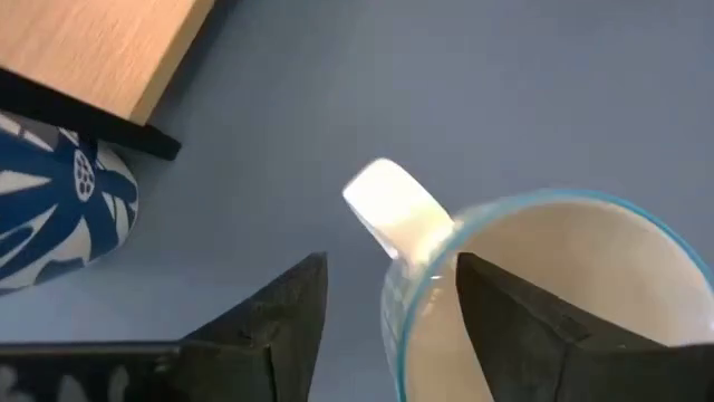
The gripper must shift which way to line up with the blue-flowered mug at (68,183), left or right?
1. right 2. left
2
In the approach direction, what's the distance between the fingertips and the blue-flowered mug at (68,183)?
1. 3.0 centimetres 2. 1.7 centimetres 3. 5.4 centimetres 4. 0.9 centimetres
1
